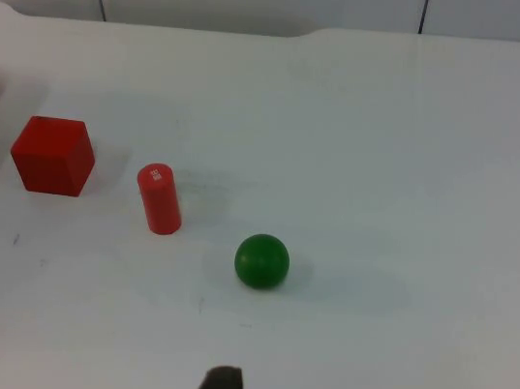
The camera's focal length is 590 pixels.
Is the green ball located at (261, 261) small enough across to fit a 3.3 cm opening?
No.
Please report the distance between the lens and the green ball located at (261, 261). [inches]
Around 17.8 in.
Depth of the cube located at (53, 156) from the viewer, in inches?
19.9 in, roughly.
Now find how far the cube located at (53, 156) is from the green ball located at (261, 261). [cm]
The distance is about 20.5 cm.
